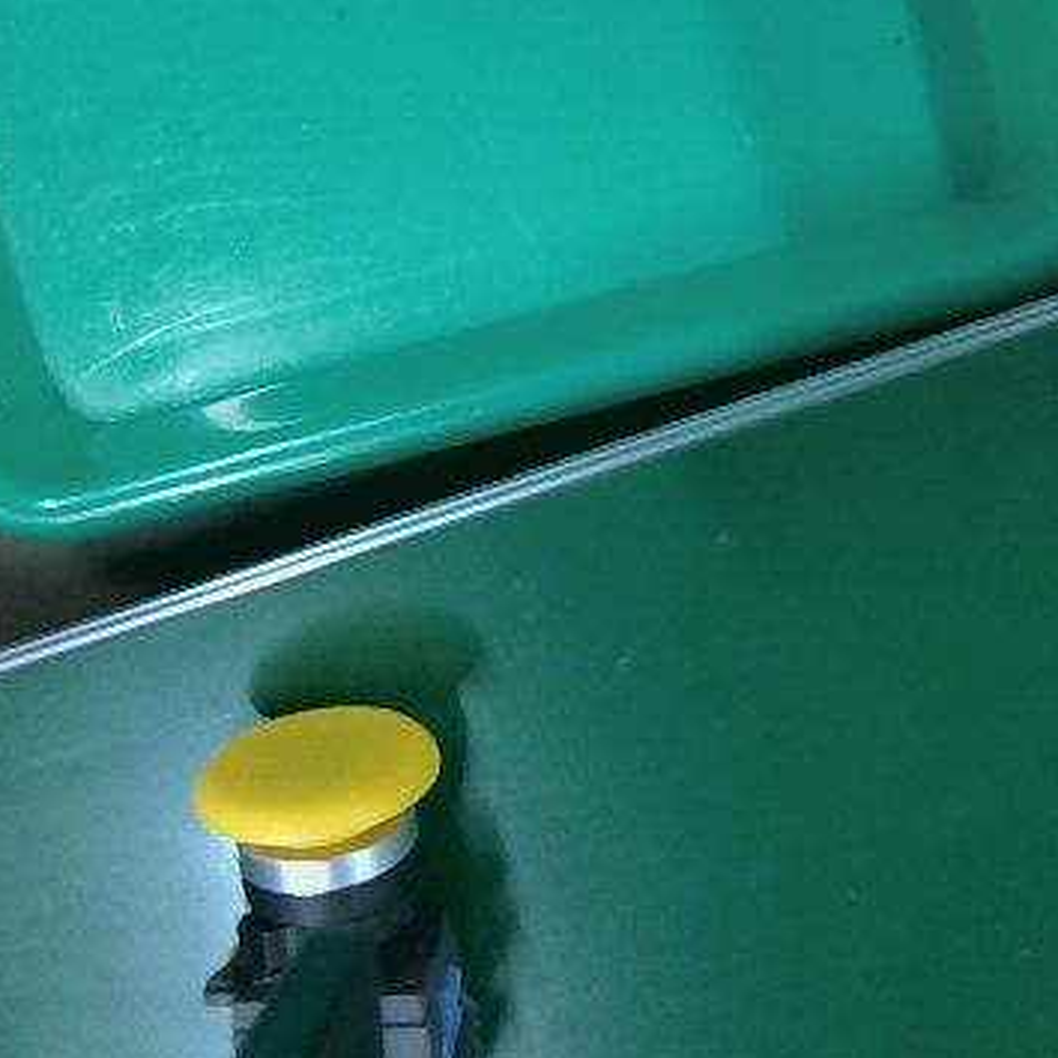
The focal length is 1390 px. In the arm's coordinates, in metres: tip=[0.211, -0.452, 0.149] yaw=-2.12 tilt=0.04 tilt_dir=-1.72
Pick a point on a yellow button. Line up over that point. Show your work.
Yellow button: pixel (321, 778)
Spot straight below the gripper: (743, 732)
Offset right in the picture ≈ -0.070 m
Offset up in the picture ≈ 0.000 m
Picture right, in the arm's axes = (cos(yaw), sin(yaw)) = (cos(-2.12), sin(-2.12)) = (-0.522, -0.853)
Picture up, in the arm's axes = (-sin(yaw), cos(yaw)) = (0.853, -0.522)
Move = offset right × picture right + offset up × picture up = -0.070 × (-0.522, -0.853) + 0.000 × (0.853, -0.522) = (0.037, 0.060) m
Goal = tip + move = (0.211, -0.452) + (0.037, 0.060) = (0.248, -0.392) m
Distance to move = √(0.037² + 0.060²) = 0.070 m
Lined up before moving (within 0.02 m)? 0.070 ≥ 0.02, so no
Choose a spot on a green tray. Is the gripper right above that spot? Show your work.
Green tray: pixel (297, 109)
Spot straight below the gripper: (743, 732)
Offset right in the picture ≈ -0.088 m
Offset up in the picture ≈ 0.119 m
Picture right, in the arm's axes = (cos(yaw), sin(yaw)) = (cos(-2.12), sin(-2.12)) = (-0.522, -0.853)
Picture up, in the arm's axes = (-sin(yaw), cos(yaw)) = (0.853, -0.522)
Move = offset right × picture right + offset up × picture up = -0.088 × (-0.522, -0.853) + 0.119 × (0.853, -0.522) = (0.147, 0.013) m
Goal = tip + move = (0.211, -0.452) + (0.147, 0.013) = (0.358, -0.439) m
Distance to move = √(0.147² + 0.013²) = 0.148 m
Lined up (within 0.02 m)? 0.148 ≥ 0.02, so no
